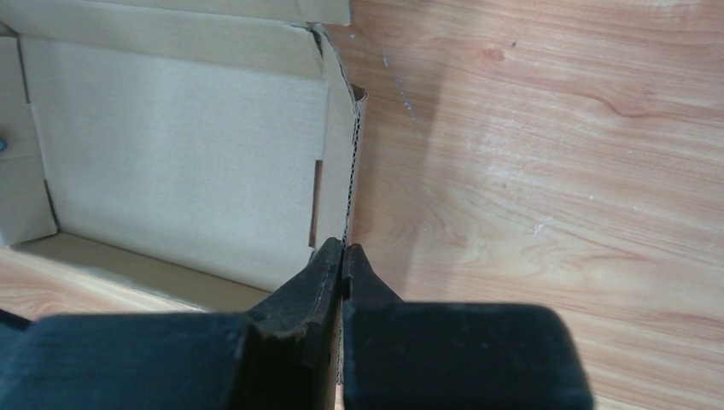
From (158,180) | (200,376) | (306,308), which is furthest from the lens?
(158,180)

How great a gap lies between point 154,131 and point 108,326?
0.682 ft

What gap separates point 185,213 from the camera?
0.222 metres

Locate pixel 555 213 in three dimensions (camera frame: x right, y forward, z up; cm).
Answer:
(9.3, 17.3, -0.5)

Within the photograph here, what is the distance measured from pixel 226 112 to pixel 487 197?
14.2cm

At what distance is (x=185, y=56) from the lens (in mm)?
191

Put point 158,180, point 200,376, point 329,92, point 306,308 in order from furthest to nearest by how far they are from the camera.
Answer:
point 158,180 → point 329,92 → point 306,308 → point 200,376

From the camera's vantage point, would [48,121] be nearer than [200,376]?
No

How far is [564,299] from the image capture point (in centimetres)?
18.5

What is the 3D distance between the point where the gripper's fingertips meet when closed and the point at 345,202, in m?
0.047

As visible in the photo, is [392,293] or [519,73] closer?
[392,293]

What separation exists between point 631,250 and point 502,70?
0.340 feet

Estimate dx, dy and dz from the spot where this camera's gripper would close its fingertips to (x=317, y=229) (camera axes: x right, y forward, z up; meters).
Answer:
(-0.017, 0.053, 0.003)

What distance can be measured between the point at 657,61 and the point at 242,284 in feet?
0.773

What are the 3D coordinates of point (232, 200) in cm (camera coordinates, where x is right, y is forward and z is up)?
(-7.2, 21.0, 0.1)

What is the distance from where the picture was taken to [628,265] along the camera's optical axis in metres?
0.172

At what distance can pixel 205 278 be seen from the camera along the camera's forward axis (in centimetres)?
23.0

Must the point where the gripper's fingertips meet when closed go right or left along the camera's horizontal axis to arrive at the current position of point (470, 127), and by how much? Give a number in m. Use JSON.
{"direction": "right", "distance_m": 0.058}

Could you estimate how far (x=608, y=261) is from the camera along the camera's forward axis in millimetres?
174

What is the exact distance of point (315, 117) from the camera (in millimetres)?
183

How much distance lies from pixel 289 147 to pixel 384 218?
0.062 meters

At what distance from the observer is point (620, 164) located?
159mm

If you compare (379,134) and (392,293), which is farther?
(379,134)

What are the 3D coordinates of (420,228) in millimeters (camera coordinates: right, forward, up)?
(32, 192, -13)

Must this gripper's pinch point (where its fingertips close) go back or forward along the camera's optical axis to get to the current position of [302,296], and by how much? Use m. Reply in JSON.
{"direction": "back", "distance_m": 0.063}

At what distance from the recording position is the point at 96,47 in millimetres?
204

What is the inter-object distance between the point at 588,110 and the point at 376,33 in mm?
99
